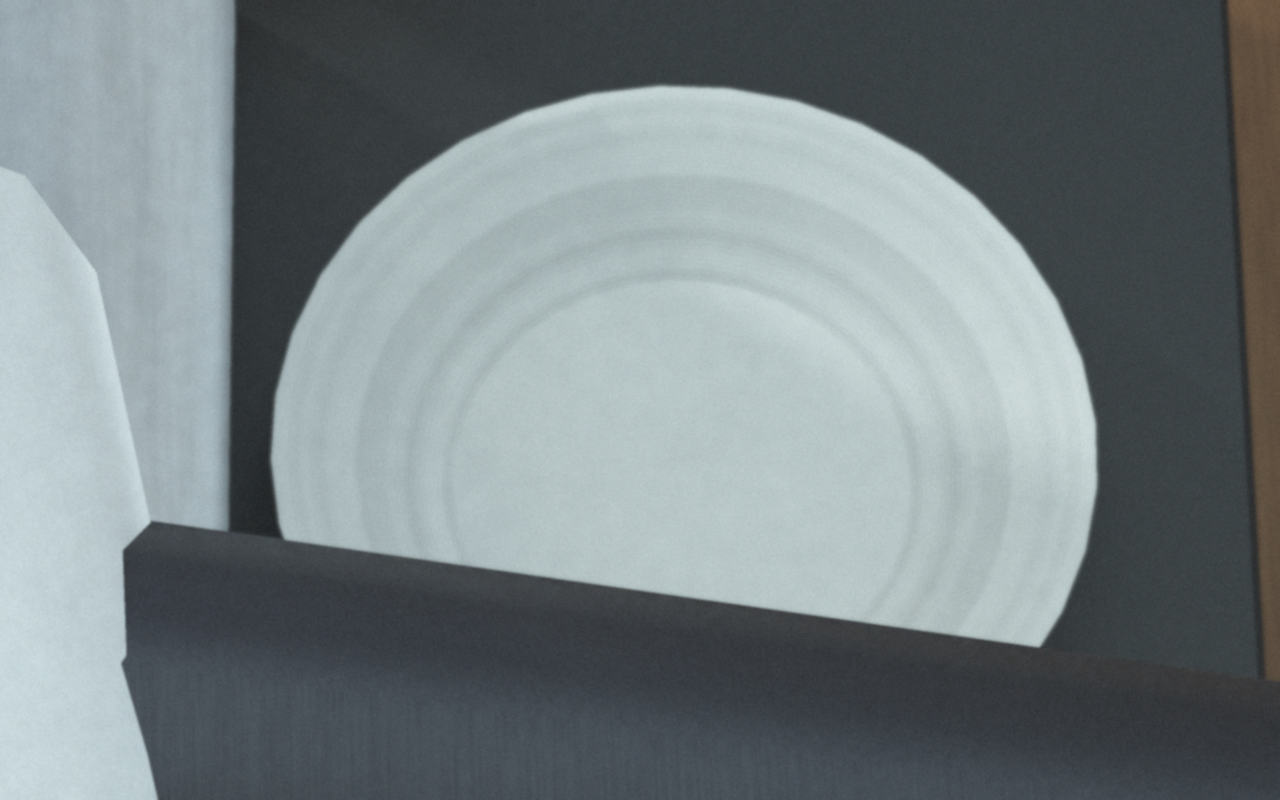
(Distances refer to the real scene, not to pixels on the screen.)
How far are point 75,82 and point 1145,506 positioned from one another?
1.259ft

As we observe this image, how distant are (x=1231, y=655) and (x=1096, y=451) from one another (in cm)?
5.2

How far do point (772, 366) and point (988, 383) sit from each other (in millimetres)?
45

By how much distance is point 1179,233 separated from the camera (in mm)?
962

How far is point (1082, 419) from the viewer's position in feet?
3.006

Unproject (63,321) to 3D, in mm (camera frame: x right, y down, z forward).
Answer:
(-60, -8, 472)

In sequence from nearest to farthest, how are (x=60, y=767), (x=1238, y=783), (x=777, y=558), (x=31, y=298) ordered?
(x=60, y=767) < (x=31, y=298) < (x=1238, y=783) < (x=777, y=558)

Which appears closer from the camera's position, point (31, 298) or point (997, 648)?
point (31, 298)

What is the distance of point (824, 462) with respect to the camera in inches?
36.67

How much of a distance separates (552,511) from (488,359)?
0.120 feet

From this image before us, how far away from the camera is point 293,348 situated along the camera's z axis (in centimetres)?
92.0

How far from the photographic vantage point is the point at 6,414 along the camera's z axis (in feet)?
1.488

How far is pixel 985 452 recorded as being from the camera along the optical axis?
0.925 metres

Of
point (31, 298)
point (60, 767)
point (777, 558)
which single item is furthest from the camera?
point (777, 558)

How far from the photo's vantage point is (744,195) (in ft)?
3.115

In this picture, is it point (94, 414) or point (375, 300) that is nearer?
point (94, 414)

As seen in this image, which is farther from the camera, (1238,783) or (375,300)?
(375,300)

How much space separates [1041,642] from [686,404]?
9.4 centimetres

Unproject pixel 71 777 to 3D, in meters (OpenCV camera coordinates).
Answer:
(-0.054, 0.036, 0.435)

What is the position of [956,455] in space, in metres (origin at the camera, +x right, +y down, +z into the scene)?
(0.064, 0.011, 0.928)

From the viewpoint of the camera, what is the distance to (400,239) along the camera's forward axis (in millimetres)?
935

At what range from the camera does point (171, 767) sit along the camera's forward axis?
1.466 feet

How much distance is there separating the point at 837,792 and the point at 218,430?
437mm
